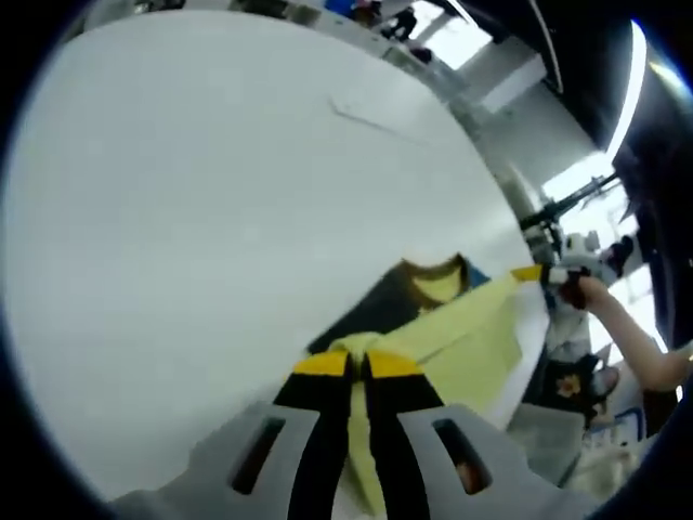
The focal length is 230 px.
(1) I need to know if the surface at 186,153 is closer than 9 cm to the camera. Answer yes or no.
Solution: no
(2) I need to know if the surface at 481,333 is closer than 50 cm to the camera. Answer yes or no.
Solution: yes
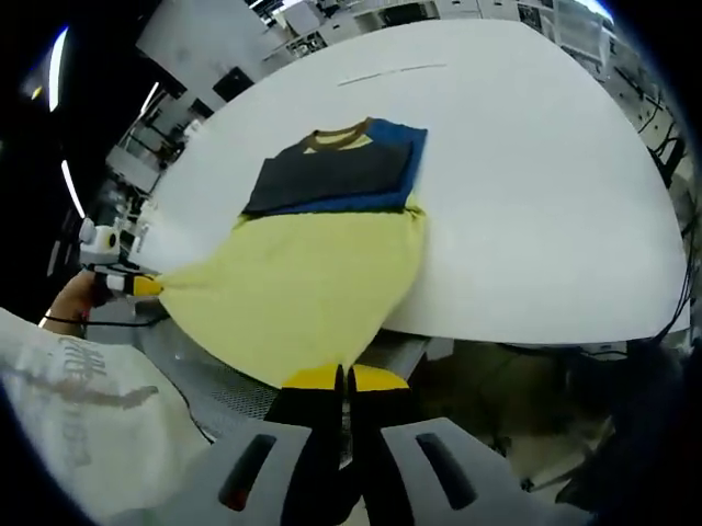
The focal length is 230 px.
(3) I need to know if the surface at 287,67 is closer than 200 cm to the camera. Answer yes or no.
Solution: yes
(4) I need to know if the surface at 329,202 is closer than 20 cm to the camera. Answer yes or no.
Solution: no
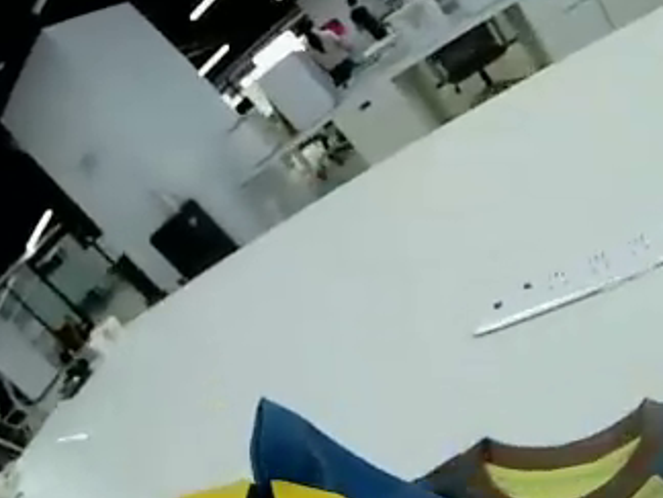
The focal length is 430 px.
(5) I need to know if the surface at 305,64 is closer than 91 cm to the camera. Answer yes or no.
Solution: no
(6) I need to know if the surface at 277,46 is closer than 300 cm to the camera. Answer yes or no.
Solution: no
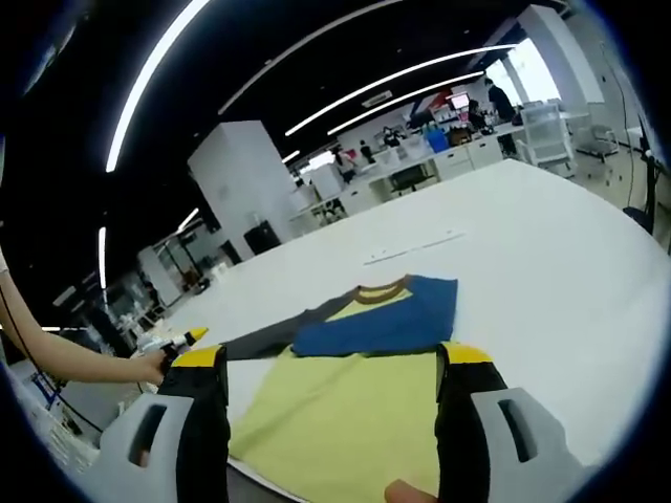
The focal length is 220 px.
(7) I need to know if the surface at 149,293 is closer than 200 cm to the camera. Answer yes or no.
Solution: no
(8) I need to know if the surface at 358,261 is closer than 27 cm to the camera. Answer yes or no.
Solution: no
